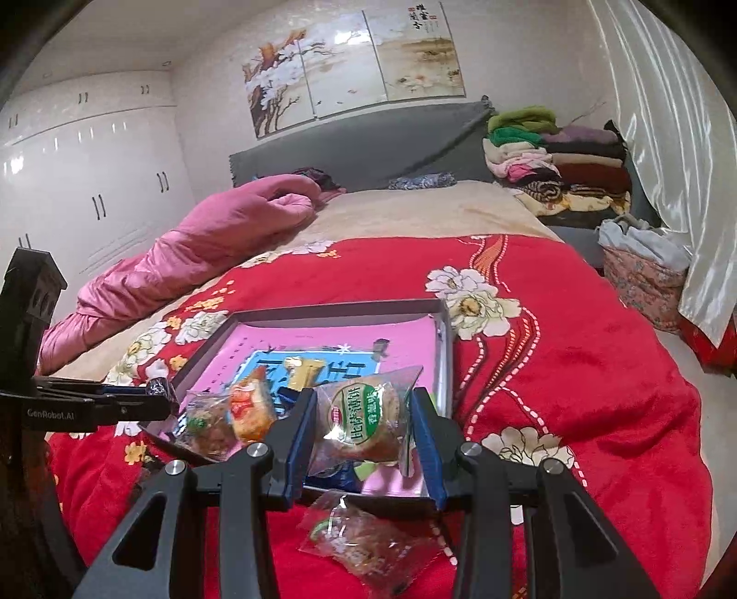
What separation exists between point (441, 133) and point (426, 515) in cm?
210.7

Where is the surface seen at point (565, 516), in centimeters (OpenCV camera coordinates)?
(4.8, 4.7, 4.3)

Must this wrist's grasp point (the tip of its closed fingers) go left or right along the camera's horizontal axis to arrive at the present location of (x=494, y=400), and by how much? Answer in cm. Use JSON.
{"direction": "right", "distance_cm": 10.0}

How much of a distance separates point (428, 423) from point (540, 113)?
1.883m

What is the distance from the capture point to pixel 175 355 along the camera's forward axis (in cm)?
34.6

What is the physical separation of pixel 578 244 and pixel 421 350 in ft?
4.578

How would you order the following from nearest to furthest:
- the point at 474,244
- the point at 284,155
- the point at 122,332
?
the point at 474,244 < the point at 122,332 < the point at 284,155

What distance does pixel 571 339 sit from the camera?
0.743ft

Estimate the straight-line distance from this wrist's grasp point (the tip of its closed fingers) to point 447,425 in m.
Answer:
0.049

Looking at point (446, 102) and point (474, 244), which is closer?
point (474, 244)

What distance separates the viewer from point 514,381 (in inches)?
8.30

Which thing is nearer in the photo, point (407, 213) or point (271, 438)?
point (271, 438)

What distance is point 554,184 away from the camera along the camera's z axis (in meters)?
1.111

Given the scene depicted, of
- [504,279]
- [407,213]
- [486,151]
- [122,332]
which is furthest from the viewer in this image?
[486,151]

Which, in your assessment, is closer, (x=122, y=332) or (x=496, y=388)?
(x=496, y=388)

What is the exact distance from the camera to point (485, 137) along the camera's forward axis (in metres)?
1.521

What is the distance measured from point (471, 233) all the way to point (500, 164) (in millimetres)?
1159

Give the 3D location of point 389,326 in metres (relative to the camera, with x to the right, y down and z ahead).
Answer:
(0.028, 0.005, 0.330)

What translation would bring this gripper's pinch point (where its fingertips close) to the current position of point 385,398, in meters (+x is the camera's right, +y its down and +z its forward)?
(0.007, -0.007, -0.023)

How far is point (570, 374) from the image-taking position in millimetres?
197

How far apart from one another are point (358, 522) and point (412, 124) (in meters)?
2.170

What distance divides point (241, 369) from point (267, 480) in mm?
287

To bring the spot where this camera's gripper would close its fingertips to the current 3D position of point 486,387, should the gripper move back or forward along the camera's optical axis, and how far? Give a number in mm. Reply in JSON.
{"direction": "forward", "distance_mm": 85}

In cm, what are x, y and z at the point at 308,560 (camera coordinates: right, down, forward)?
(-3.7, 15.4, 13.2)

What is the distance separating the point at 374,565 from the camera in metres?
0.106

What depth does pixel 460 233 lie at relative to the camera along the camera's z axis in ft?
2.111

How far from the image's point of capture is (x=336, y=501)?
142 mm
